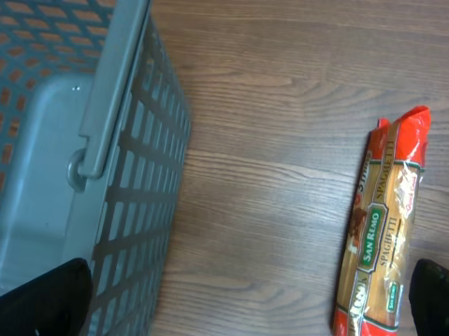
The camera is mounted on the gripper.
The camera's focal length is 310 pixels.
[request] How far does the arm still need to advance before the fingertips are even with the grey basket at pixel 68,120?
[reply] About 35.8 cm along the axis.
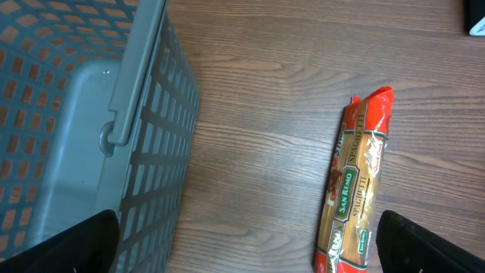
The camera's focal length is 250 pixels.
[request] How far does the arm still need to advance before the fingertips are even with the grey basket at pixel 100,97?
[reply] About 35.9 cm along the axis.
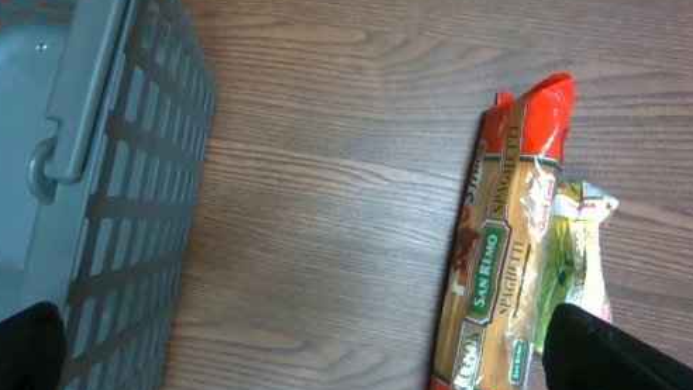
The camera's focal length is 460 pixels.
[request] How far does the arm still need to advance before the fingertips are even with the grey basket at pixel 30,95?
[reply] About 35.8 cm along the axis.
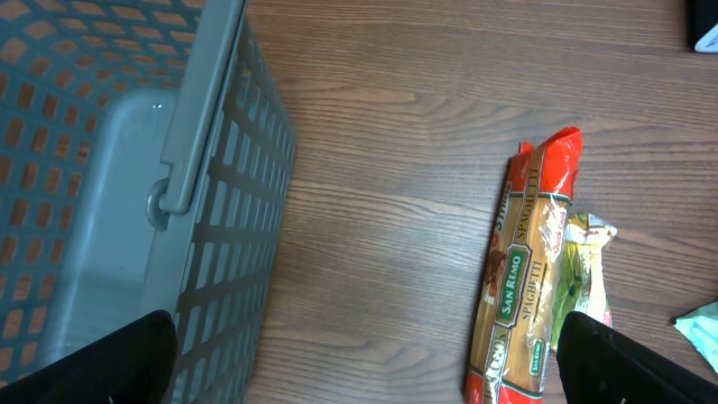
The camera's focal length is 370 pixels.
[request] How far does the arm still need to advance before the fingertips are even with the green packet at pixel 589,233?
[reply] About 22.6 cm along the axis.
